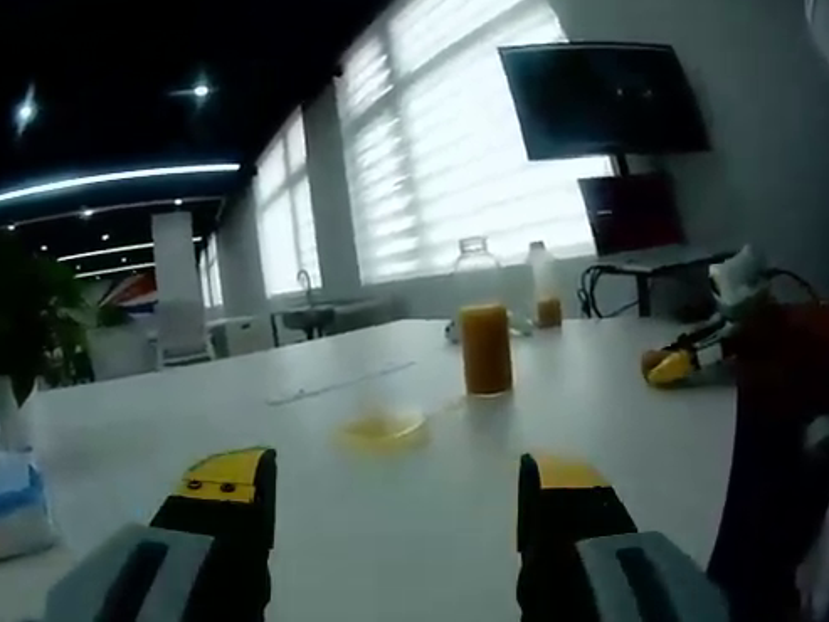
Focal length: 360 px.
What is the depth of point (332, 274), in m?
2.720
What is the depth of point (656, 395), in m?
0.309
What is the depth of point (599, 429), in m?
0.284
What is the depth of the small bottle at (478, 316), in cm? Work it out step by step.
True size ≈ 6.4 cm
Edge pixels: (457, 318), (506, 314)
Size in the image = √((506 − 457)² + (318 − 314)²) = 49 px
Depth = focal length × true size ÷ size in the image = 360 × 6.4 ÷ 49 = 47.0 cm
